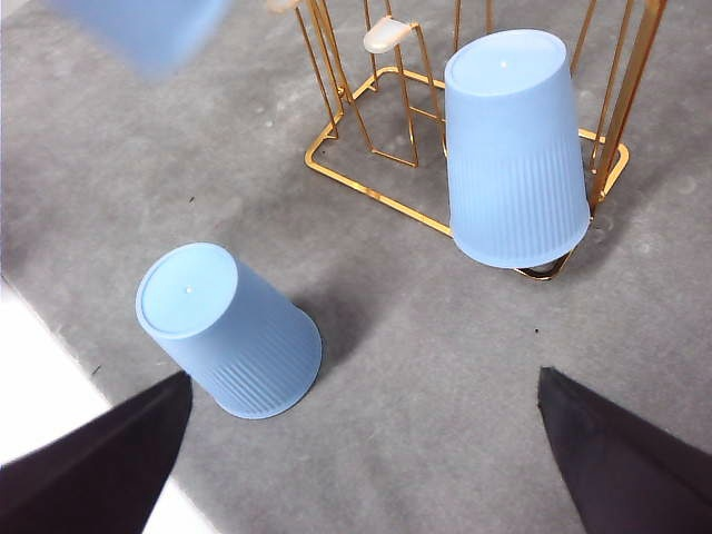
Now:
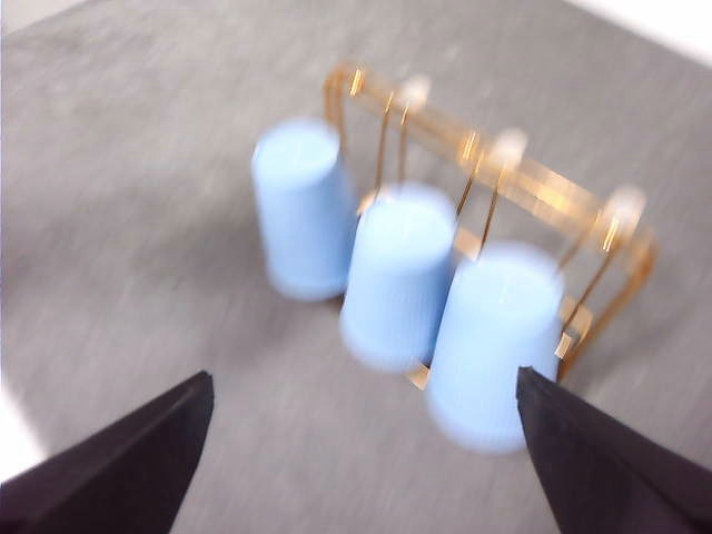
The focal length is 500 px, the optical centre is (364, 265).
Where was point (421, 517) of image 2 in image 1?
[468, 360]
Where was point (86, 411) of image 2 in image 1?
[123, 325]
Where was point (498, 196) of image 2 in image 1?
hidden
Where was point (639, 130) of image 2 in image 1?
out of view
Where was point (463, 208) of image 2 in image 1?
hidden
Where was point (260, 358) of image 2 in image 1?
[283, 248]
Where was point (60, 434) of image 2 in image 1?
[103, 349]
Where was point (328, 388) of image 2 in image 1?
[354, 261]
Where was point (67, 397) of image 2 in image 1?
[104, 317]
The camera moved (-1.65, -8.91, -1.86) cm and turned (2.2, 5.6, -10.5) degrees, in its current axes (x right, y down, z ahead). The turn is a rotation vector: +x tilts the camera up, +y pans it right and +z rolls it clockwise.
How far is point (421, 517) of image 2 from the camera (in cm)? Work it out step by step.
In image 1: (468, 360)
Lens distortion: small
Corrected for the turn = (468, 360) rotated by (-2.2, -5.6, 10.5) degrees = (398, 391)
Shift in y = 391 - 517 = -126 px
Pixels from centre = 391 - 265 = 126 px
Depth = (focal length * move down - pixels from centre * move ahead) / shift = (500 * (-8.91) - 126 * (-1.86)) / (-126) = (-4455 - (-234.36)) / (-126) = -4220.64 / (-126) = 33.5 cm
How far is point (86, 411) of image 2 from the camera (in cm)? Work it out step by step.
In image 1: (123, 325)
Lens distortion: small
Corrected for the turn = (123, 325) rotated by (-2.2, -5.6, 10.5) degrees = (49, 296)
Shift in y = 296 - 411 = -115 px
Pixels from centre = 296 - 265 = 31 px
Depth = (focal length * move down - pixels from centre * move ahead) / shift = (500 * (-8.91) - 31 * (-1.86)) / (-115) = (-4455 - (-57.66)) / (-115) = -4397.34 / (-115) = 38.2 cm
